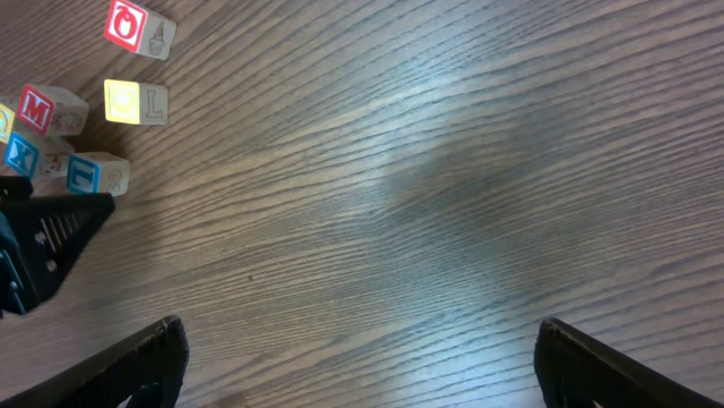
<question>From this vantage point, how far off is pixel <347, 202>, in cm? No need to be exact.</question>
<answer>28</answer>
<question>From this vantage point, how far off is pixel <523, 22>, in cm? No need to be exact.</question>
<answer>23</answer>
<question>From this vantage point, how far off is pixel <281, 187>, in cm? No need to be exact.</question>
<answer>28</answer>
<question>From this vantage point, how far off is pixel <270, 260>, in cm? No need to be exact.</question>
<answer>30</answer>
<question>From this vantage point, how far off is pixel <385, 244>, in cm? No need to be exact.</question>
<answer>28</answer>
<question>From this vantage point, how far off is pixel <164, 388>, in cm? No need to be exact.</question>
<answer>8</answer>
<question>Along the viewing direction, how far away is pixel <673, 193>, in cm? No need to be exact.</question>
<answer>23</answer>
